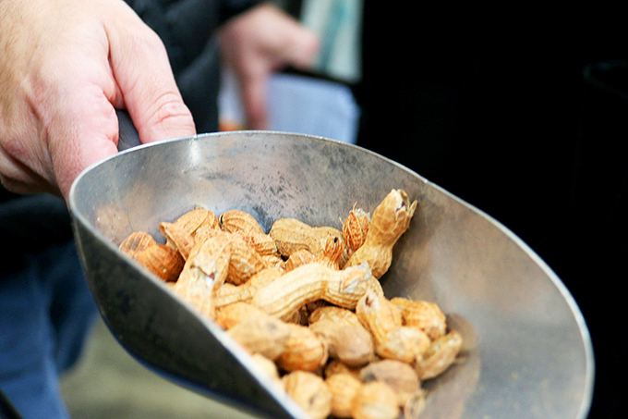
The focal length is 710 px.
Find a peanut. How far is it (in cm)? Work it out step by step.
Pixel: (313, 289)
Opposite edges: (251, 300), (371, 277)
Size in the image = √((371 − 251)² + (300 − 277)²) = 122 px
Physical size ≈ 4.5 cm
Distance from the camera = focal length × physical size / size in the image = 710 × 4.5 / 122 = 26.2 cm
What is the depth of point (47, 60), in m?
0.276
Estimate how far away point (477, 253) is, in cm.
23.6
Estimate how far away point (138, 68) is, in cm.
28.8
